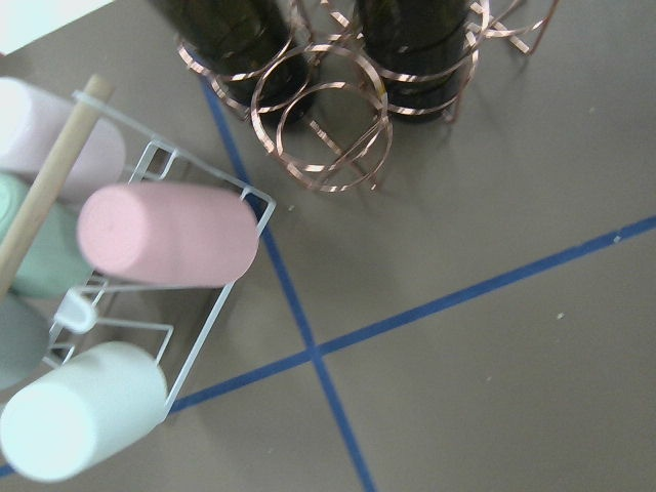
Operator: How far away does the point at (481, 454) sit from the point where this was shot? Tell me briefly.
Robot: Somewhere near 0.376 meters.
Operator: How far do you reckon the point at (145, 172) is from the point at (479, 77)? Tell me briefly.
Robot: Looks like 0.283 meters.
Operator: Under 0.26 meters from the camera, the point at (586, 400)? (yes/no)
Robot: no
